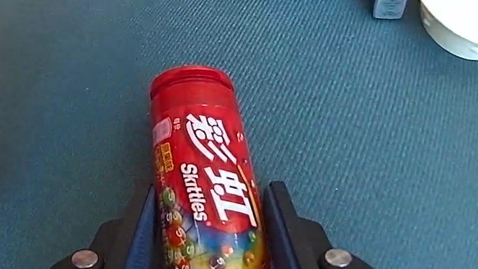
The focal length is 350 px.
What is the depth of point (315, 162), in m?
0.131
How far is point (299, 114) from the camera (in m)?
0.143
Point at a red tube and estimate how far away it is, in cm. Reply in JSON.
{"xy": [211, 219], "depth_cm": 10.0}
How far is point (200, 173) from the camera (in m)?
0.108
